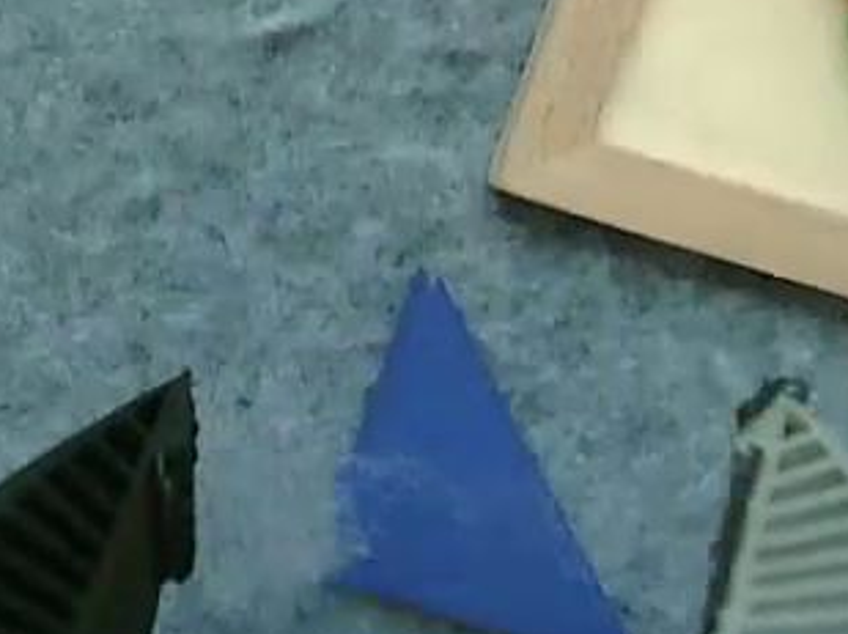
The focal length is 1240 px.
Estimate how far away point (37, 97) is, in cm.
17.1
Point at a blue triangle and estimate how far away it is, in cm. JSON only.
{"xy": [470, 520], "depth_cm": 16.9}
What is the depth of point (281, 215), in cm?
17.2
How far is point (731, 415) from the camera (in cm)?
17.2
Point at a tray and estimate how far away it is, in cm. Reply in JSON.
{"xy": [596, 97], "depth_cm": 15.9}
